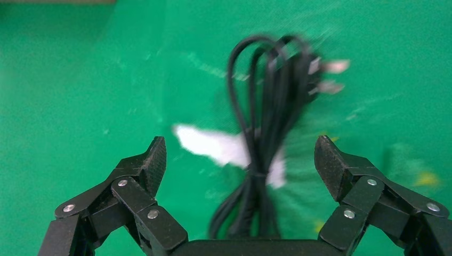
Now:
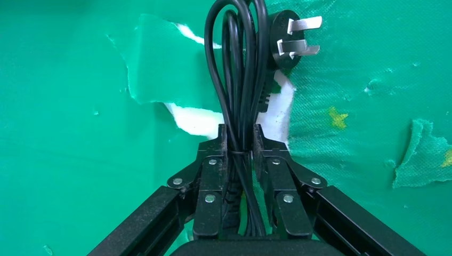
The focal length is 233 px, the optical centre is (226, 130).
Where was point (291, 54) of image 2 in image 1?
moved
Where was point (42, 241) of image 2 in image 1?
out of view
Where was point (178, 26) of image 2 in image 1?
moved
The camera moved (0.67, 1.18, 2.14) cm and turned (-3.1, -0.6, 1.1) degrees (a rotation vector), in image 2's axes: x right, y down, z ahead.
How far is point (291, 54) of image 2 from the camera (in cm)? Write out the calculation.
Match in image 1: it moved, so can't triangulate
Depth by eye ≈ 14.5 cm
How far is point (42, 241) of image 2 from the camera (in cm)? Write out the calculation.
Match in image 1: out of view, so can't triangulate
Depth by eye ≈ 28.0 cm
